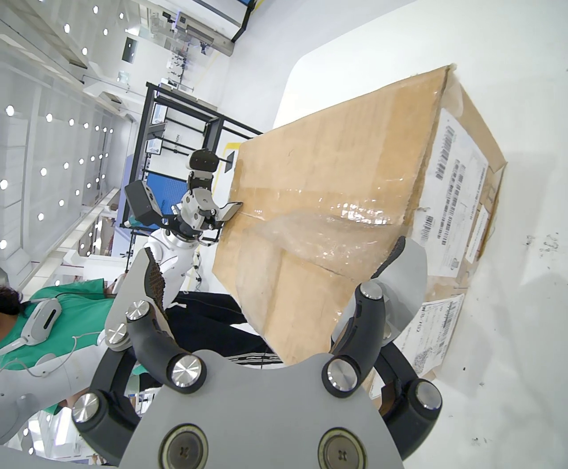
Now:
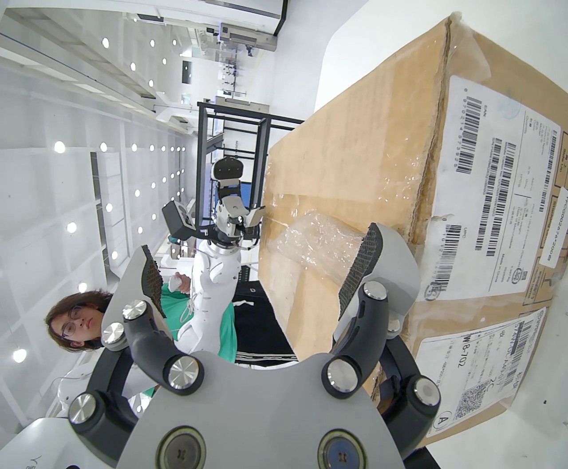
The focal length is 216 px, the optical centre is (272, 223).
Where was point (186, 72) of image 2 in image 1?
[128, 50]
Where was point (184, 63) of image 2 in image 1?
[129, 40]
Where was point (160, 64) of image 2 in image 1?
[100, 34]
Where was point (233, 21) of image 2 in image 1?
[193, 15]
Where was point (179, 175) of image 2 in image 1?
[101, 159]
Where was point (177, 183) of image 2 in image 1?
[97, 168]
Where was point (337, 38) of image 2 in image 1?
[305, 62]
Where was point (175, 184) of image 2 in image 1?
[94, 168]
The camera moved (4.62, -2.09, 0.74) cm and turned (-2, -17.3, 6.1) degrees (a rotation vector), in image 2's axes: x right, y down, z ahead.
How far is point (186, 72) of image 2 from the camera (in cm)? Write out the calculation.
Match in image 1: (128, 50)
Lens distortion: too large to triangulate
Estimated depth ≈ 517.0 cm
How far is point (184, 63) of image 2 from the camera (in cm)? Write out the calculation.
Match in image 1: (129, 40)
Lens distortion: too large to triangulate
Estimated depth ≈ 508.8 cm
